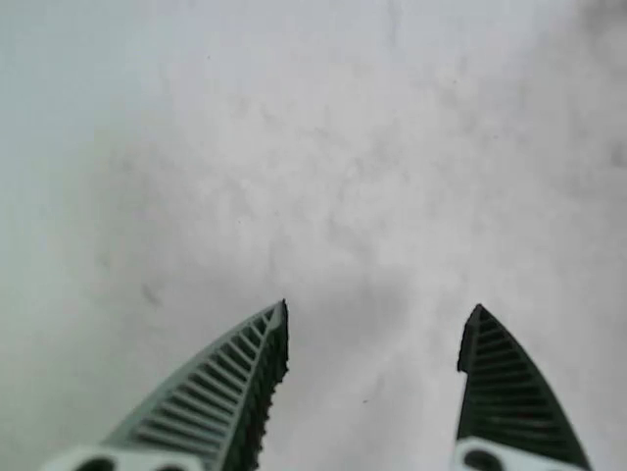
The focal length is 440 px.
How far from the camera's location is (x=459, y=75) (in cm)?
16.3

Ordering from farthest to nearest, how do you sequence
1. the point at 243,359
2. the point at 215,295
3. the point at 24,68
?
the point at 24,68 > the point at 215,295 > the point at 243,359

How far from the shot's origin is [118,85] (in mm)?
199

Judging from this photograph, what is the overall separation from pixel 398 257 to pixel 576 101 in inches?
3.18

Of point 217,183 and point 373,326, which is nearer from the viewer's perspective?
point 373,326

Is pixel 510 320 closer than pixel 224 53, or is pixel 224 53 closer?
pixel 510 320

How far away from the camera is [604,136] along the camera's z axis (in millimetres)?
149

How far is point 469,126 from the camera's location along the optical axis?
0.160 m

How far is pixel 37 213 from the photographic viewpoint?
19.9cm

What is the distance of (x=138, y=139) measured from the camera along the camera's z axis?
192 millimetres

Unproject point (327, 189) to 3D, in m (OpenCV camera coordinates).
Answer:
(0.005, -0.017, 0.169)

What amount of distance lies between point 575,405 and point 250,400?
4.28 inches

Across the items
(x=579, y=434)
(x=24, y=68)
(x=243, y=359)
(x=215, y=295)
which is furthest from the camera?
(x=24, y=68)

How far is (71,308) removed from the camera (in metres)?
0.187

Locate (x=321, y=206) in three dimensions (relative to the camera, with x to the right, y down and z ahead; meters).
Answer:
(0.003, -0.011, 0.168)

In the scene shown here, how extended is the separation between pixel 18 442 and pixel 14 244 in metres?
0.084

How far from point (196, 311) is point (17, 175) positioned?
0.367ft

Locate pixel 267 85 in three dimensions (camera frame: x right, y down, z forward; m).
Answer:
(-0.019, -0.061, 0.181)

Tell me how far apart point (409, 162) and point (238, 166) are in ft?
0.223

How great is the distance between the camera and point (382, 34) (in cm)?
17.3

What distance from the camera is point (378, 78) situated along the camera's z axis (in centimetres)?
17.1

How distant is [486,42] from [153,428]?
16.2 cm

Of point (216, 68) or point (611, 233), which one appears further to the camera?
point (216, 68)
